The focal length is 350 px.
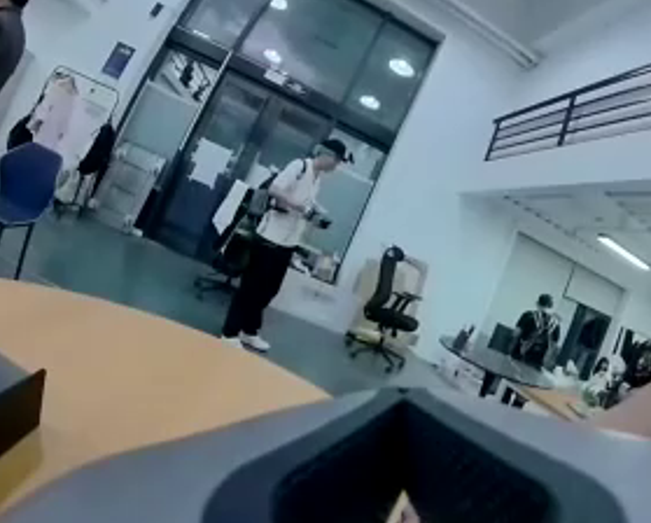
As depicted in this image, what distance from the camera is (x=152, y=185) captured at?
3.960 metres

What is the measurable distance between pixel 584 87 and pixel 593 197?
1.171 m

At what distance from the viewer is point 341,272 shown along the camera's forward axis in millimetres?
4069

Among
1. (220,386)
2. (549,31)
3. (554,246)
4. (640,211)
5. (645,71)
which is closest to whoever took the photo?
(220,386)

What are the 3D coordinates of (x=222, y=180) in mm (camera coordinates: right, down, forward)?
(-1228, -925, 4132)

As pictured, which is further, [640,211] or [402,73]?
[402,73]

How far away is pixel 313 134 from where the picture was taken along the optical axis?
4.162m

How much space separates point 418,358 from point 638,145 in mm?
3235

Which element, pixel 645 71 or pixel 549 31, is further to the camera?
pixel 549 31

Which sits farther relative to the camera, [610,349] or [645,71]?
[610,349]

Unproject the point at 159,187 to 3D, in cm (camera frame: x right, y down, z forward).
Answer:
(-195.5, -81.3, 403.3)

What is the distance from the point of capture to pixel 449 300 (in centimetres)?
421.8

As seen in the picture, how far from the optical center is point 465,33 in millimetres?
3831

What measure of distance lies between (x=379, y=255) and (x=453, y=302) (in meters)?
1.152

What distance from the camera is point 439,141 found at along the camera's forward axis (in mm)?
4009

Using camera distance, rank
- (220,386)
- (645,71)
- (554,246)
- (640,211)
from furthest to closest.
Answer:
(554,246) → (640,211) → (645,71) → (220,386)

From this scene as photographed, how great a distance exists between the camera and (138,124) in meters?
3.903

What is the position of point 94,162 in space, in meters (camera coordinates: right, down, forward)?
(-2.445, -0.955, 3.423)

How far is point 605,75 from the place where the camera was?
98.16 inches

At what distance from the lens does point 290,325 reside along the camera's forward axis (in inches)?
137.49

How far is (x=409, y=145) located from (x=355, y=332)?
227.3 cm

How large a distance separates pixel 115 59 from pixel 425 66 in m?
3.813

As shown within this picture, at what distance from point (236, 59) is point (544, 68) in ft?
12.777
